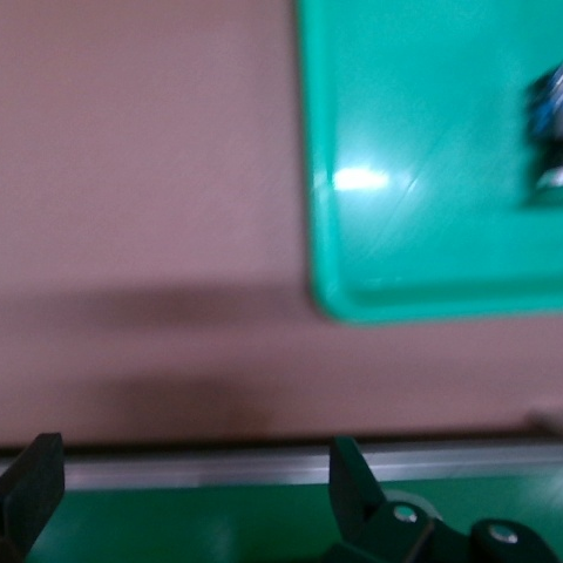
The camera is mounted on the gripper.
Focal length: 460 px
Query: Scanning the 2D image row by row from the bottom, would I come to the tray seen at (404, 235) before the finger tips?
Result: No.
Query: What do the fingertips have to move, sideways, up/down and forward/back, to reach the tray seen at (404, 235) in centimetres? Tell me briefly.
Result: 12.4 centimeters right, 7.5 centimeters up and 13.8 centimeters forward, gripper frame.
